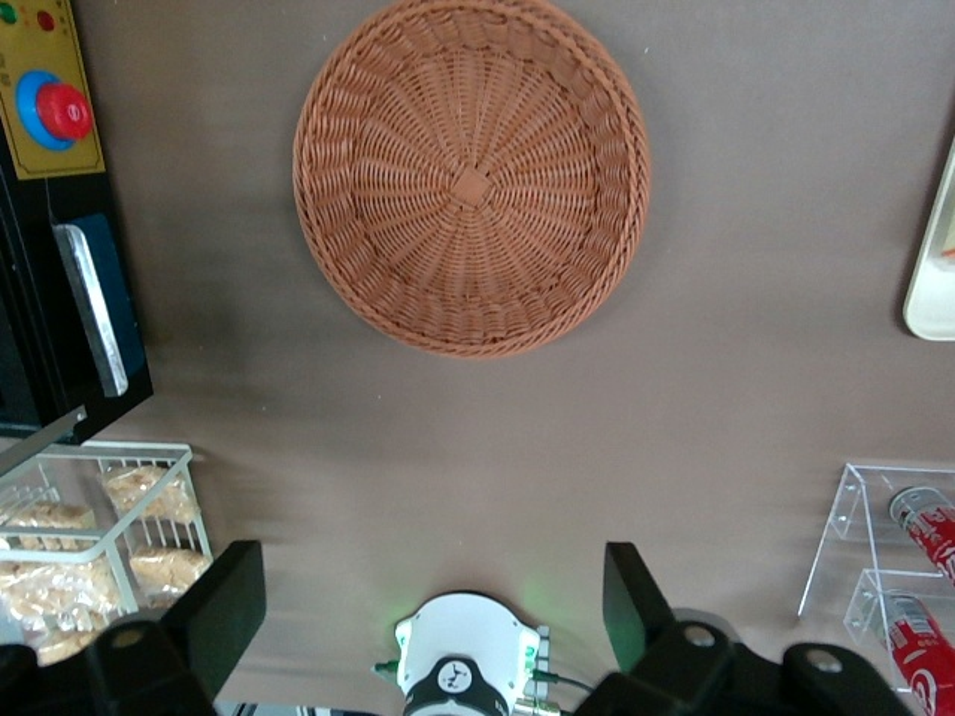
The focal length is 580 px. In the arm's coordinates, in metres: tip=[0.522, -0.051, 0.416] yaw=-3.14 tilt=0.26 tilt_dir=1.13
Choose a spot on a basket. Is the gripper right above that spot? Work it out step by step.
Basket: pixel (472, 155)
Where the gripper would land: (513, 253)
Error right in the image ≈ -0.037 m
Error up in the image ≈ 0.085 m
Image right, in the arm's axes = (cos(yaw), sin(yaw)) = (cos(-3.14), sin(-3.14)) = (-1.000, -0.002)
Image up, in the arm's axes = (-sin(yaw), cos(yaw)) = (0.002, -1.000)
Move = error right × image right + error up × image up = -0.037 × (-1.000, -0.002) + 0.085 × (0.002, -1.000) = (0.037, -0.085) m
New position = tip + move = (0.522, -0.051) + (0.037, -0.085) = (0.559, -0.136) m
Distance to move = √(0.037² + (-0.085)²) = 0.093 m
Lined up (within 0.02 m)? 0.093 ≥ 0.02, so no
